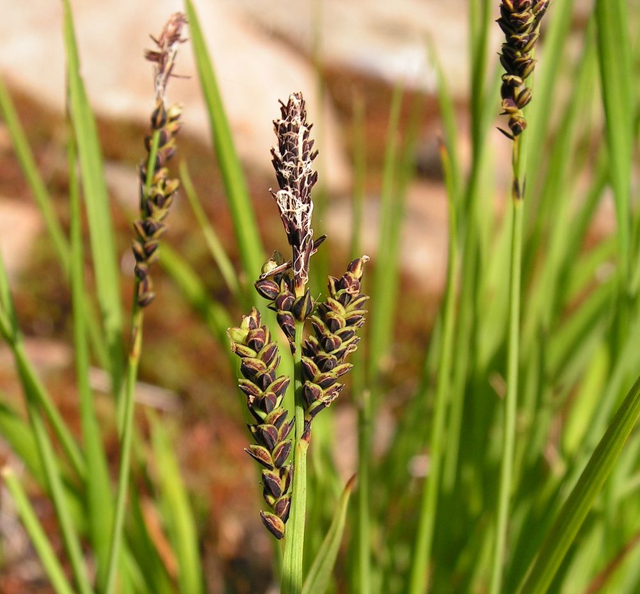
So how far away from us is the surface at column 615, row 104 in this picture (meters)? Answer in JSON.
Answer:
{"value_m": 0.129}
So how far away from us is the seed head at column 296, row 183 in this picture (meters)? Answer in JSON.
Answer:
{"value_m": 0.088}
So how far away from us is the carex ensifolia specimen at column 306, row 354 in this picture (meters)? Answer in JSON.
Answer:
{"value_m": 0.091}
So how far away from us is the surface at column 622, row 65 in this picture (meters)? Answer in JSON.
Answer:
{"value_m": 0.127}
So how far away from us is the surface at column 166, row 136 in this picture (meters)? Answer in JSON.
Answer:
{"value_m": 0.113}
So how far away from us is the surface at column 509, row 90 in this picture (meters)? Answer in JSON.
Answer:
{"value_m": 0.101}
